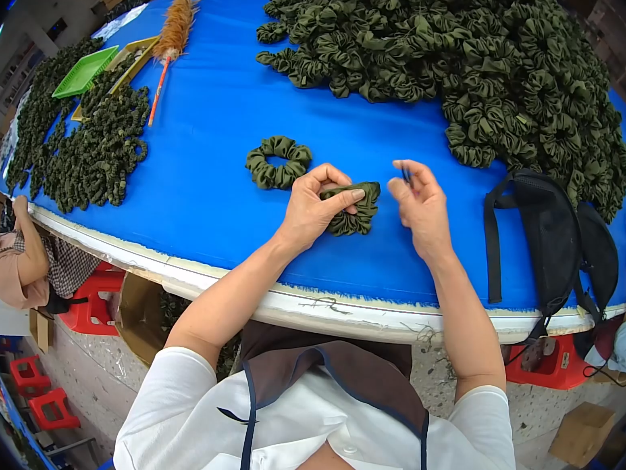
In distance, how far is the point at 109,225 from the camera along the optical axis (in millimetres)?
429

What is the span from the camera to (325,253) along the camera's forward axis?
0.366 meters

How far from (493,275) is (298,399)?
353 millimetres

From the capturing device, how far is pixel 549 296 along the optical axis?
0.265m

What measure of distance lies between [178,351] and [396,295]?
316 millimetres

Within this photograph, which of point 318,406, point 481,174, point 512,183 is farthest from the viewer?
point 481,174

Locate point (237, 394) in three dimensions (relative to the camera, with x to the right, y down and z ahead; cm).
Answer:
(-8.3, 17.2, 21.8)

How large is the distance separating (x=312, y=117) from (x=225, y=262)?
305mm

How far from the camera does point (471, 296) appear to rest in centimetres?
27.5

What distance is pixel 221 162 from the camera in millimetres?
432

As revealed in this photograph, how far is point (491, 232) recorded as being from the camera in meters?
0.342

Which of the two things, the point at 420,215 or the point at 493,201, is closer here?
the point at 420,215

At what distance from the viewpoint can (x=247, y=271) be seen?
31.3cm

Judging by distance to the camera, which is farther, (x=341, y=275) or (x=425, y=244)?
(x=341, y=275)

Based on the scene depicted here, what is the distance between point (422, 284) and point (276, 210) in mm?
257

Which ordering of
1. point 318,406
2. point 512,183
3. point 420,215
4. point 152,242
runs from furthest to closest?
point 152,242 → point 512,183 → point 420,215 → point 318,406

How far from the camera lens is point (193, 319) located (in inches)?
12.25

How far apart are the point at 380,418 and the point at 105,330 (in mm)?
1993

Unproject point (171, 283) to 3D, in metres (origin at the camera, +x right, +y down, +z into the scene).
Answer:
(-0.253, 0.087, 0.386)

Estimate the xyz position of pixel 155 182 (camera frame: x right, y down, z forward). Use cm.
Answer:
(-33.6, -10.8, 44.3)

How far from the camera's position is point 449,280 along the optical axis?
28.3 cm

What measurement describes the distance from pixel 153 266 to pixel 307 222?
0.318 m
